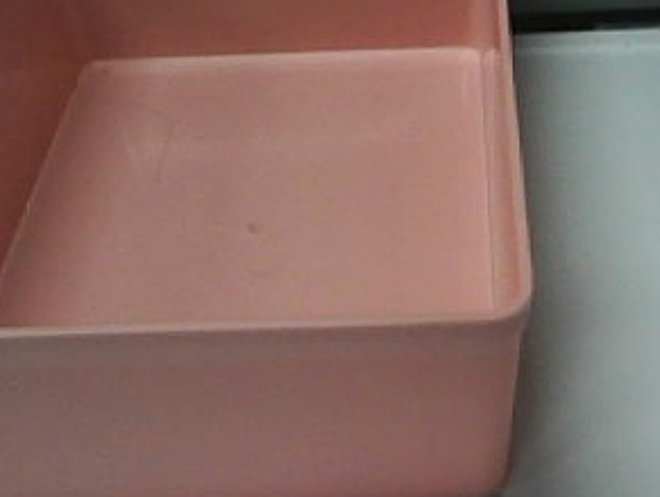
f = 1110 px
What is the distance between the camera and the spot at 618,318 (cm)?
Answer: That's 45.9 cm.
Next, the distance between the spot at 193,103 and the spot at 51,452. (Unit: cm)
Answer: Looks like 26.3 cm.
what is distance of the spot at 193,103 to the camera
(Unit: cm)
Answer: About 60.2 cm from the camera.
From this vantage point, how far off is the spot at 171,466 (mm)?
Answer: Around 387 mm.
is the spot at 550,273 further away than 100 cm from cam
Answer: No.
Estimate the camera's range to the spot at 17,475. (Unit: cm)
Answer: 39.3 cm, roughly.
